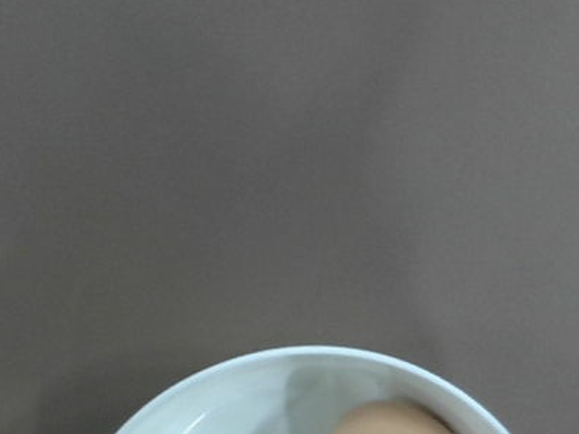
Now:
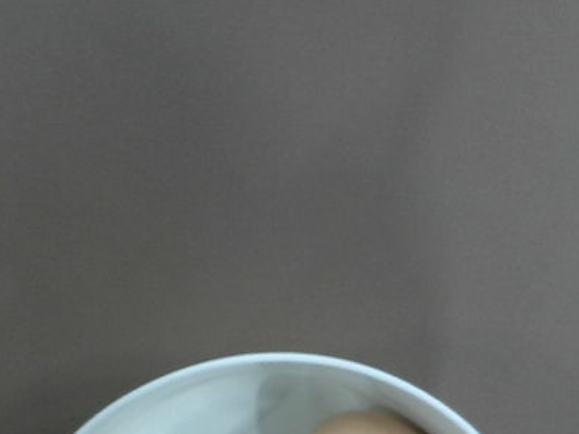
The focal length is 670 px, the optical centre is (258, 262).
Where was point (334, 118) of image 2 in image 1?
[360, 129]
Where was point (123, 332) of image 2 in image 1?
[162, 326]
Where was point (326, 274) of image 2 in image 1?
[351, 274]
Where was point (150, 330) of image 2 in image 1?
[187, 325]
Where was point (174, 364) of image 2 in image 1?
[210, 356]
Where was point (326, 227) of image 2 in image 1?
[351, 230]
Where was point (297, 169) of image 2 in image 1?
[325, 176]
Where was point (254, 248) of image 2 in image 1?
[284, 249]
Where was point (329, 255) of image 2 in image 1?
[353, 257]
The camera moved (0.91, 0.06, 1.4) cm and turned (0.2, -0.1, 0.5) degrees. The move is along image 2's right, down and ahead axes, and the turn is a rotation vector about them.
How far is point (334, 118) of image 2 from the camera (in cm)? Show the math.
In image 1: (360, 129)
Lens distortion: small
Corrected for the turn = (360, 129) rotated by (-0.2, 0.1, -0.5) degrees = (360, 131)
Disparity in x = 360 - 334 = 26 px
Pixels from centre = 360 - 258 = 102 px
Depth = (focal length * move right - pixels from centre * move ahead) / disparity = (670 * 0.91 - 102 * 1.4) / 26 = (609.7 - 142.8) / 26 = 466.9 / 26 = 18.0 cm
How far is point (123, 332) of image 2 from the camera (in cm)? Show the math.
In image 1: (162, 326)
Lens distortion: small
Corrected for the turn = (162, 326) rotated by (-0.2, 0.1, -0.5) degrees = (164, 329)
Disparity in x = 164 - 123 = 41 px
Pixels from centre = 164 - 258 = -94 px
Depth = (focal length * move right - pixels from centre * move ahead) / disparity = (670 * 0.91 - (-94) * 1.4) / 41 = (609.7 - (-131.6)) / 41 = 741.3 / 41 = 18.1 cm
